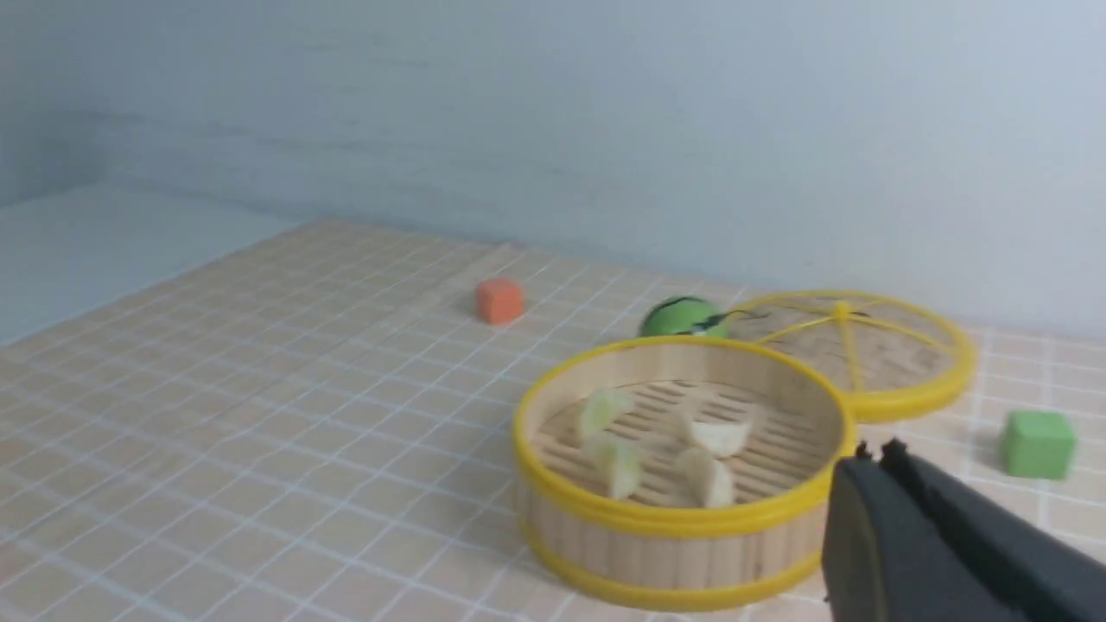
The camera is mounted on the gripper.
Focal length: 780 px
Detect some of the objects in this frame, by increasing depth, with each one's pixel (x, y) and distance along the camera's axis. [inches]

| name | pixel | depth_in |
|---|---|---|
| round bamboo steamer basket | [654, 549] | 17.1 |
| green block | [1035, 444] | 21.0 |
| green round object | [676, 314] | 25.5 |
| round bamboo steamer basket | [891, 358] | 25.6 |
| orange block | [499, 300] | 31.6 |

